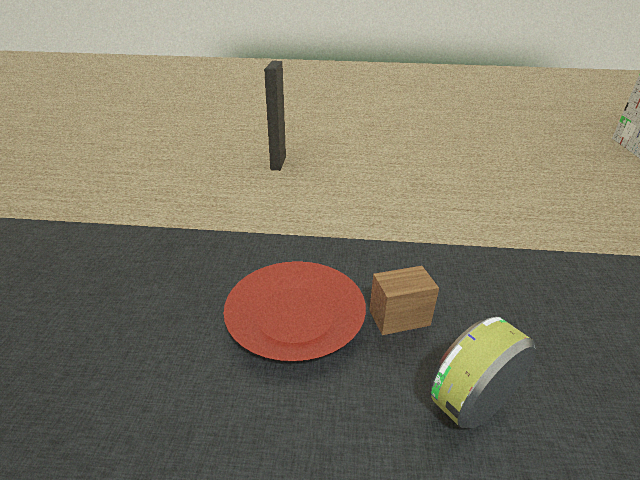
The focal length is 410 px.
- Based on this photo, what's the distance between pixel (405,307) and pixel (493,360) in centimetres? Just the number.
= 11.8
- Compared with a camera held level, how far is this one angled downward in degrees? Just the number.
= 34
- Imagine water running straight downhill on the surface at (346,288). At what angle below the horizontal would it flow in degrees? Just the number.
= 20
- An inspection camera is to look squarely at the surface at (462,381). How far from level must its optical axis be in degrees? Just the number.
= 31
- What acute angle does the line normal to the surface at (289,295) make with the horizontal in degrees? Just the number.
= 90
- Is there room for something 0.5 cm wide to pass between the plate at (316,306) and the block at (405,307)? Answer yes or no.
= yes
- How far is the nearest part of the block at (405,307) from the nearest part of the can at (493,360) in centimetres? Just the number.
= 6.4
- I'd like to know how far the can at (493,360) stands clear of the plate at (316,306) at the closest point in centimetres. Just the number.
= 8.5
